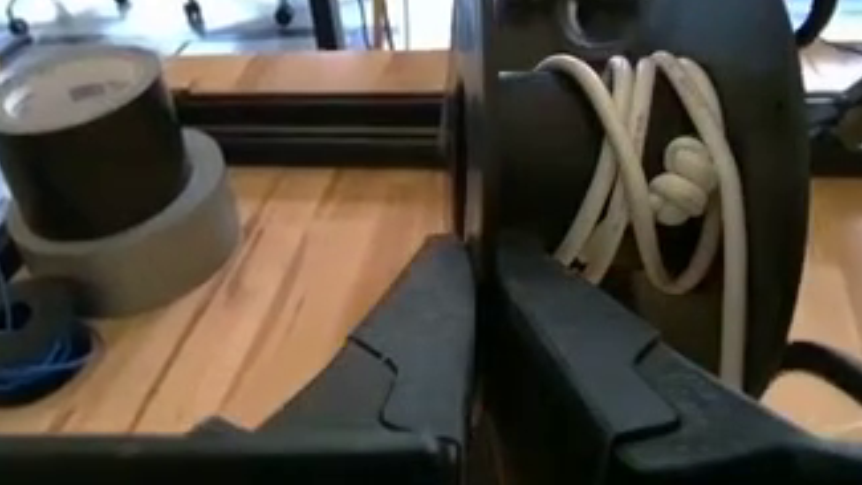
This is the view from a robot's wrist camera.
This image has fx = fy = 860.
**Could you tell me whether the black spool at 78,120 would fit into a gap 200 mm wide?**
Yes

**depth from camera for the black spool at 78,120**
461 mm

